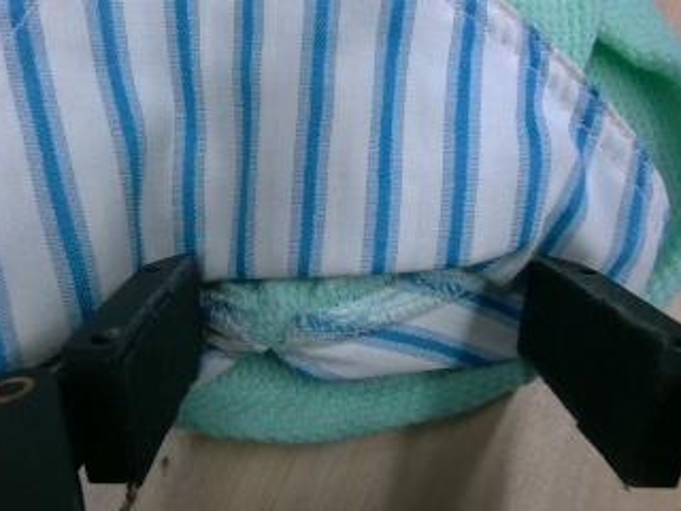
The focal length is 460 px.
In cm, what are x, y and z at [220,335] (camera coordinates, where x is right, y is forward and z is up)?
(-2.4, 8.9, -1.6)

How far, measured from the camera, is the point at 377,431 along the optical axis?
0.099 metres

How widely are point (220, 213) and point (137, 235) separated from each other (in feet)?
0.052

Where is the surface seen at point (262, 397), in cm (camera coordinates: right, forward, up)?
(-1.5, 8.9, -2.8)

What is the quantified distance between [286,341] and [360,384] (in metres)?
0.018

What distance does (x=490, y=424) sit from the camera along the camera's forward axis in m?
0.107

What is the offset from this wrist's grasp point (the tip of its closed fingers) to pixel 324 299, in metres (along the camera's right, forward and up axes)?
(-0.008, -0.027, -0.001)

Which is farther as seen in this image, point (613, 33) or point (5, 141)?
point (613, 33)

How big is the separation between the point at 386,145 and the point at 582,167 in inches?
1.47

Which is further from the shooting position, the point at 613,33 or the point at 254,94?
the point at 613,33

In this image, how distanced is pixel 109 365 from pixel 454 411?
0.228 ft

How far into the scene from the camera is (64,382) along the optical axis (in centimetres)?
6.1

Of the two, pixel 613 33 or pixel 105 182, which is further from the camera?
pixel 613 33

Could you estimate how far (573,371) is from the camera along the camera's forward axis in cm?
7.9

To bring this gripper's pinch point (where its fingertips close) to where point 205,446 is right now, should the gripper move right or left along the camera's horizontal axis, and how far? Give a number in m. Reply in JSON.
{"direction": "left", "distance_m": 0.034}

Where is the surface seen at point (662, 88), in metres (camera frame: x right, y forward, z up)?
(0.070, 0.103, 0.036)

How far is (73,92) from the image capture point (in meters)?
0.078

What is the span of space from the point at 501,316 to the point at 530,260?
13mm

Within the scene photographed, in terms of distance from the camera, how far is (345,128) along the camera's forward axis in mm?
83

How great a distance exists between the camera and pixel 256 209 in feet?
0.277

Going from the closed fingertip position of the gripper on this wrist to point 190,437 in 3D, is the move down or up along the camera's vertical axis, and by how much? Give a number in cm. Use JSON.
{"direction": "down", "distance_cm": 3.2}

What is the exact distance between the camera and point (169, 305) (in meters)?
0.073

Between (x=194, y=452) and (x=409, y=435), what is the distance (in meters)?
0.047

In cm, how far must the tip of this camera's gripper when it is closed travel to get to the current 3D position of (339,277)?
2.7

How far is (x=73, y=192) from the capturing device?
0.260 ft
